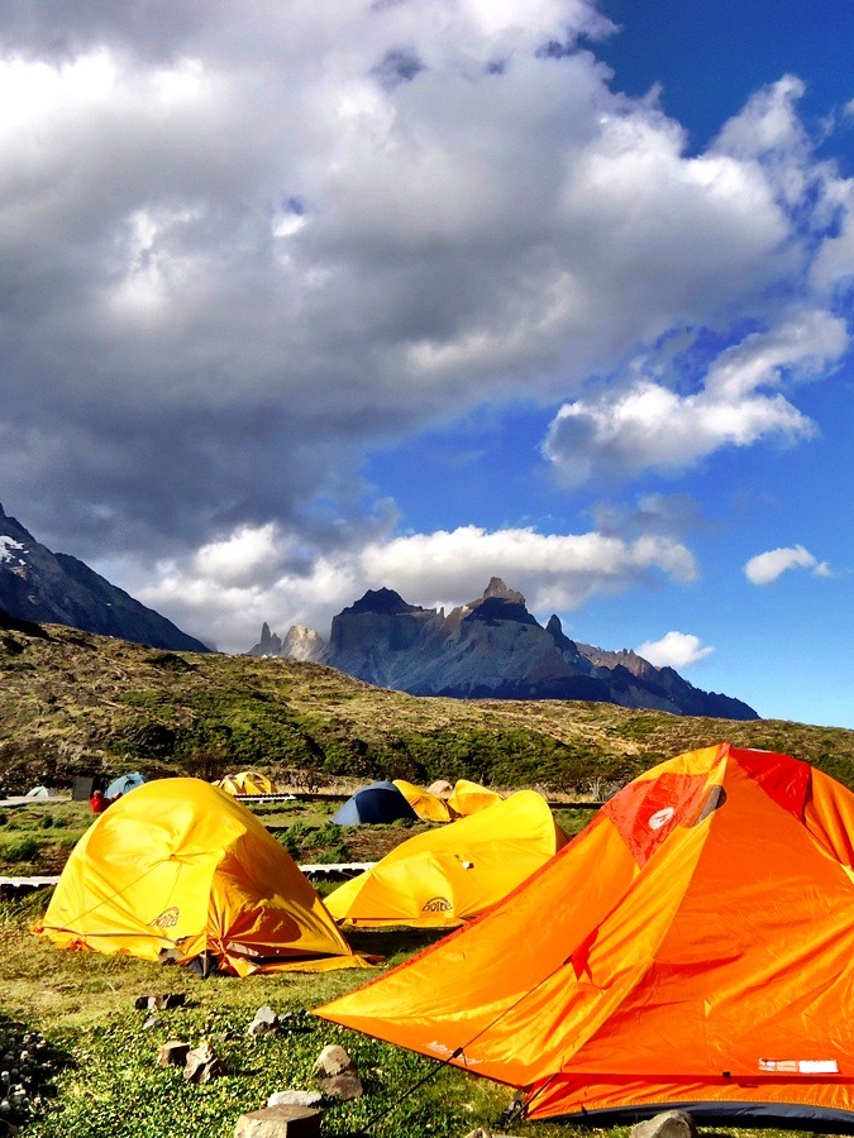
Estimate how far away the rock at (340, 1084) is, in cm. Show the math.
Endpoints: (317, 1090), (362, 1082)
Actual size ≈ 33.6 cm
Apparent size = √((362 - 317)² + (1090 - 1082)²) = 46 px
Focal length ≈ 890 px
Depth = focal length × actual size / apparent size = 890 × 33.6 / 46 = 650.1 cm
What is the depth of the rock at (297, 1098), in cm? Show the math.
Endpoints: (267, 1099), (322, 1097)
Actual size ≈ 38.3 cm
Apparent size = √((322 - 267)² + (1099 - 1097)²) = 55 px
Depth = focal length × actual size / apparent size = 890 × 38.3 / 55 = 619.8 cm
